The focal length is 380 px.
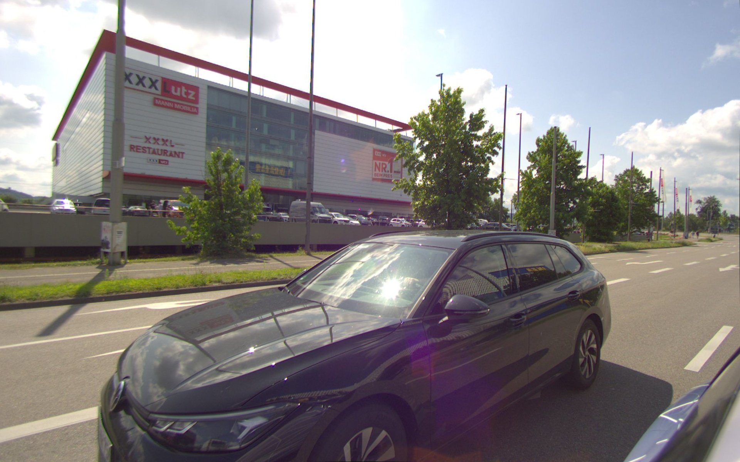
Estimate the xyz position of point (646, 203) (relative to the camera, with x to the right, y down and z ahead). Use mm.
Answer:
(37039, -3005, 50393)

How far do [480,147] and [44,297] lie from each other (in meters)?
23.0

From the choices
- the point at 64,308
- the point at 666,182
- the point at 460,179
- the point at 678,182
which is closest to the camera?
the point at 64,308

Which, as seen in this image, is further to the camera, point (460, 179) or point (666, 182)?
point (666, 182)

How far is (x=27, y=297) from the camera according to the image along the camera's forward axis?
23.4ft

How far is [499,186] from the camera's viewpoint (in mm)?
25235

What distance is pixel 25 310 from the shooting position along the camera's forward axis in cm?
677

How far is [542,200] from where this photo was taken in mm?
35328

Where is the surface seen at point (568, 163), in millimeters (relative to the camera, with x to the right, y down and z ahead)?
(17533, -5262, 32957)

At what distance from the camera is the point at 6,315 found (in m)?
6.35

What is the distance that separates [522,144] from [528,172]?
980cm

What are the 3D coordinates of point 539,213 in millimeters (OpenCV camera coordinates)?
(15435, -1093, 33868)

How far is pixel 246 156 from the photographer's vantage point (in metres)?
21.0

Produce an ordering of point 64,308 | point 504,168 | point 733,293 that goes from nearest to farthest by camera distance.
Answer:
1. point 64,308
2. point 733,293
3. point 504,168

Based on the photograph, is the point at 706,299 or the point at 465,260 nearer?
the point at 465,260

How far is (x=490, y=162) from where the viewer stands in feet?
80.9

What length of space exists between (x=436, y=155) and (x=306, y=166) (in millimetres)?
11158

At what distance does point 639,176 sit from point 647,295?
53.6 meters

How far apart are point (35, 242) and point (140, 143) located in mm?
56083

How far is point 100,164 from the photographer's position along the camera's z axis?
60.1m

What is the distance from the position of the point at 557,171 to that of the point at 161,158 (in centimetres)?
6131

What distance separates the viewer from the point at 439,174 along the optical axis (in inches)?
934

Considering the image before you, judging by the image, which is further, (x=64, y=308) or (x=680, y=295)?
(x=680, y=295)
